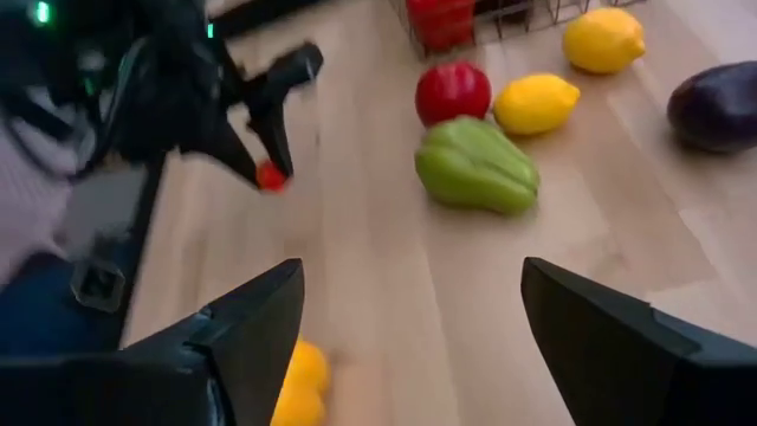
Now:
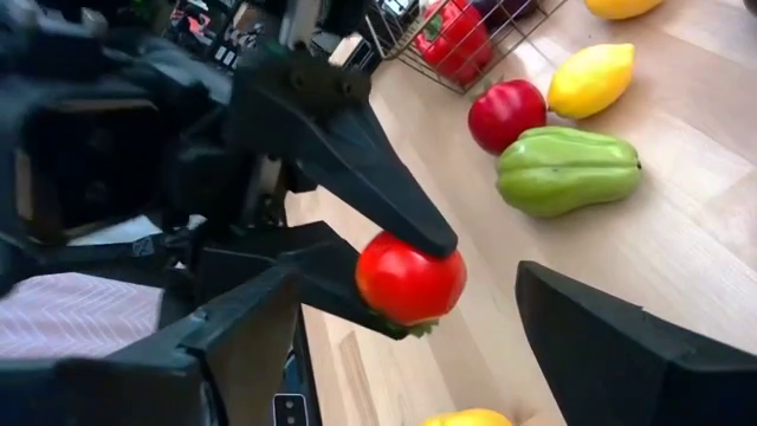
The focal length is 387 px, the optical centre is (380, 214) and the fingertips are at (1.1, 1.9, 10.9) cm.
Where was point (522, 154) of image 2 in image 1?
[450, 134]
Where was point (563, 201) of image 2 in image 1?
[464, 193]
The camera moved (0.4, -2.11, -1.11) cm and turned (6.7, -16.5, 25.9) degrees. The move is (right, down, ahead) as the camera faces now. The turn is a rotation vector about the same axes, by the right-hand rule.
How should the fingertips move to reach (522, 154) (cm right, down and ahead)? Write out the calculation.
Match in image 1: (450, 134)
Lens distortion: small
With the camera's turn undone = (450, 134) rotated by (-6.7, 16.5, -25.9) degrees = (532, 125)
Parallax in y = 125 - 154 = -29 px
Pixels from centre = 125 - 214 = -89 px
Depth = (focal length * move down - pixels from centre * move ahead) / parallax = (387 * (-2.11) - (-89) * (-1.11)) / (-29) = (-816.57 - 98.79) / (-29) = -915.36 / (-29) = 31.6 cm
Right of the camera = (x - centre x) * depth / focal length = (522 - 380) * 31.6 / 387 = 11.6 cm
Down from the camera = (y - centre y) * depth / focal length = (154 - 214) * 31.6 / 387 = -4.9 cm
From the fingertips = (right, down, depth) - fingertips = (11.6, -4.9, 31.6) - (1.1, 1.9, 10.9) = (10.5, -6.8, 20.7) cm
Would the fingertips close on that exact spot? no
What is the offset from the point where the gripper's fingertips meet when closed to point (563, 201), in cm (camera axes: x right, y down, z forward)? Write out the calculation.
Match in image 1: (464, 193)
Lens distortion: small
With the camera's turn undone = (464, 193) rotated by (-6.7, 16.5, -25.9) degrees = (578, 172)
Parallax in y = 172 - 201 = -29 px
Pixels from centre = 172 - 214 = -42 px
Depth = (focal length * move down - pixels from centre * move ahead) / parallax = (387 * (-2.11) - (-42) * (-1.11)) / (-29) = (-816.57 - 46.62) / (-29) = -863.19 / (-29) = 29.8 cm
Right of the camera = (x - centre x) * depth / focal length = (563 - 380) * 29.8 / 387 = 14.1 cm
Down from the camera = (y - centre y) * depth / focal length = (201 - 214) * 29.8 / 387 = -1.0 cm
From the fingertips = (right, down, depth) - fingertips = (14.1, -1.0, 29.8) - (1.1, 1.9, 10.9) = (13.0, -2.9, 18.9) cm
Would the fingertips close on that exact spot? no
